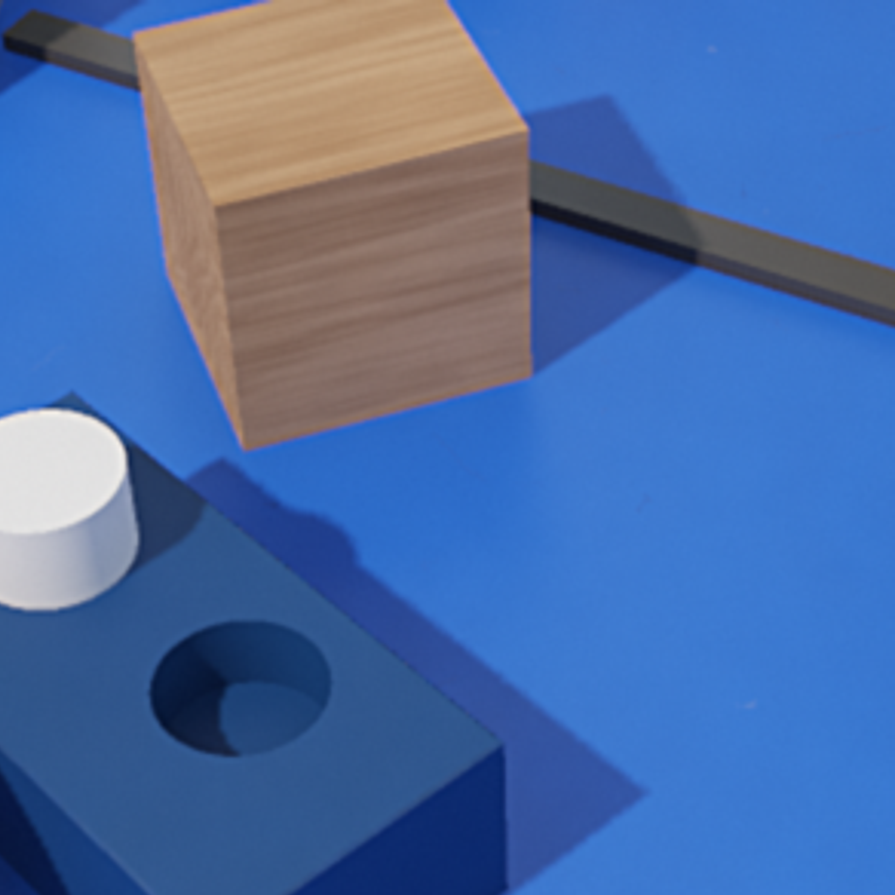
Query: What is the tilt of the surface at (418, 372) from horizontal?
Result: Approximately 90°
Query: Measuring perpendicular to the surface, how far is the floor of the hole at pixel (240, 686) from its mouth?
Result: Approximately 0.012 meters
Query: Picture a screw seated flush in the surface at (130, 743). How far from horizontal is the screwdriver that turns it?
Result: Approximately 90°
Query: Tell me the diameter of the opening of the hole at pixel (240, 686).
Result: Approximately 0.023 meters
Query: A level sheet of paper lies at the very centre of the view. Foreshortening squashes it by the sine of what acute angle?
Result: Approximately 43°
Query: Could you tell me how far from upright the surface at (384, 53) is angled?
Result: Approximately 90°
